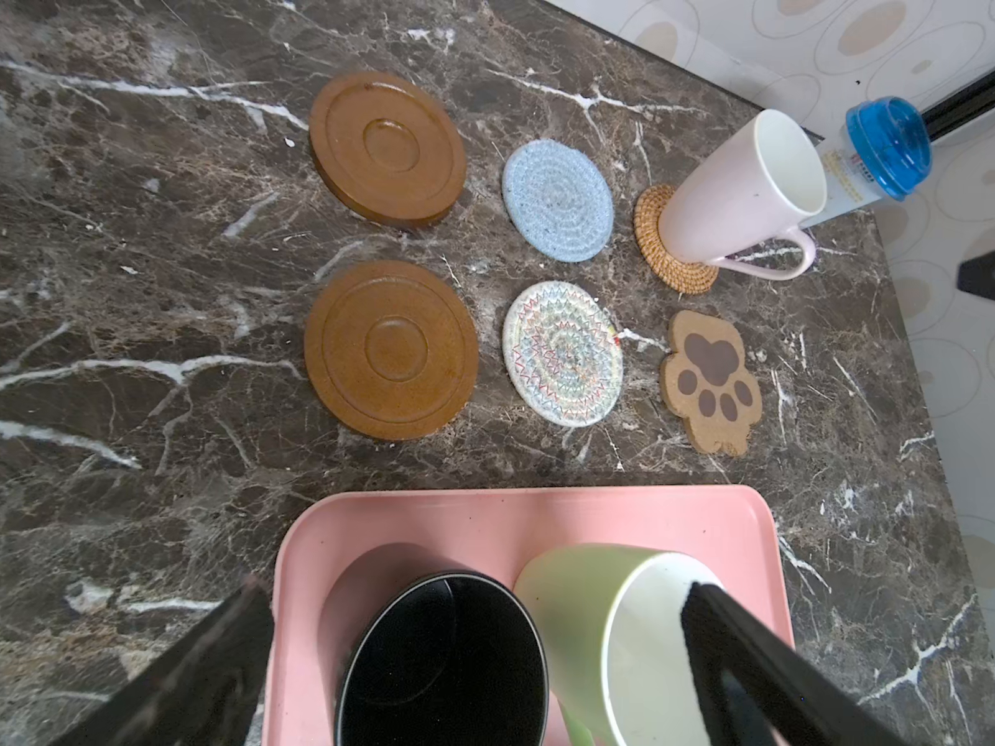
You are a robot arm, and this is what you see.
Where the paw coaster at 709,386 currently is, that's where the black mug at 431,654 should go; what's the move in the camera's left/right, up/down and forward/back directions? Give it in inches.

9.1 inches to the right, 5.3 inches up and 5.5 inches forward

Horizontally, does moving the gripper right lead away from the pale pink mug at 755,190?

No

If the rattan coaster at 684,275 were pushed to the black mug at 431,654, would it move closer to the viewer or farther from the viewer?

Closer

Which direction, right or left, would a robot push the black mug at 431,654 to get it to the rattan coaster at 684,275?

Right

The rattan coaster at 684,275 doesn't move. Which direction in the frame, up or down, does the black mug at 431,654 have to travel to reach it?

Up

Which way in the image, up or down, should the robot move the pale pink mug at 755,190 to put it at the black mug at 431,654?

Down

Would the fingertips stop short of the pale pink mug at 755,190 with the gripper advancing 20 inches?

No

